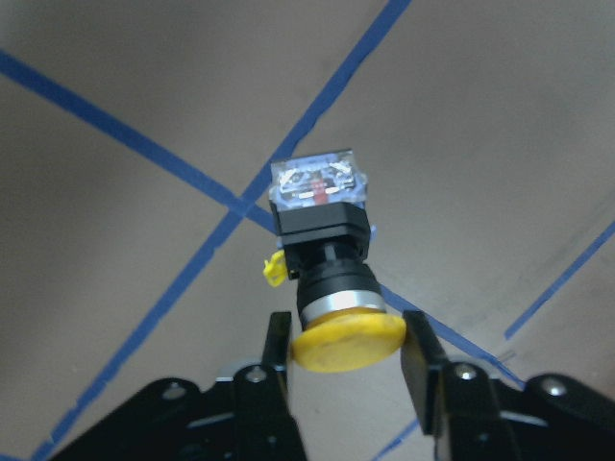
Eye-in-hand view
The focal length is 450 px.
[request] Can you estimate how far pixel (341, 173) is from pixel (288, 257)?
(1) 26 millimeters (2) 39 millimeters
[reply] (2)
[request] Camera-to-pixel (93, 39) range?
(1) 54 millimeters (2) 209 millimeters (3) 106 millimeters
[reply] (2)
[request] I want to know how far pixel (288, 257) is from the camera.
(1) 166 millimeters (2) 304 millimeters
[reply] (1)
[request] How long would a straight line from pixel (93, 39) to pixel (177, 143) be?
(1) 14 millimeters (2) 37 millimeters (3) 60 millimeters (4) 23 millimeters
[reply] (3)
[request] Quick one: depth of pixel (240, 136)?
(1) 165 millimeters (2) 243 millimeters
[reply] (2)
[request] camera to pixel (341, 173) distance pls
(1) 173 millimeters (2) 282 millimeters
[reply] (1)
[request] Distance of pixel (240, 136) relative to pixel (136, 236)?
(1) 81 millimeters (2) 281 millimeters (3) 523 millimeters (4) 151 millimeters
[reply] (1)
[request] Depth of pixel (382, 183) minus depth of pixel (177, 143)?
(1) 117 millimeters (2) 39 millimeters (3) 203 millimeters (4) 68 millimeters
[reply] (2)
